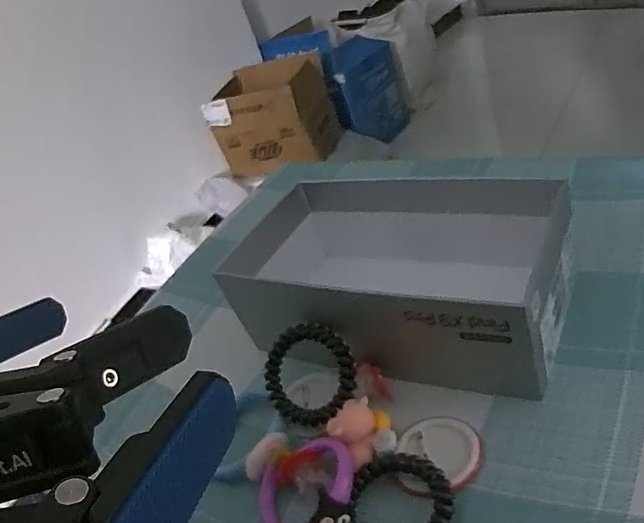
distance camera to pixel (206, 312) ... 0.380 m
farther target (pixel (516, 418), pixel (315, 14)) ... pixel (315, 14)
camera-nearest of pixel (520, 289) and pixel (329, 428) ... pixel (329, 428)
closest between pixel (204, 437) and pixel (527, 36) ... pixel (204, 437)
dist pixel (206, 312) to pixel (527, 36) ... 2.002 m
est. distance pixel (315, 14) to pixel (520, 289) ... 1.538 m
distance between pixel (329, 428) and pixel (516, 418) ... 0.086 m
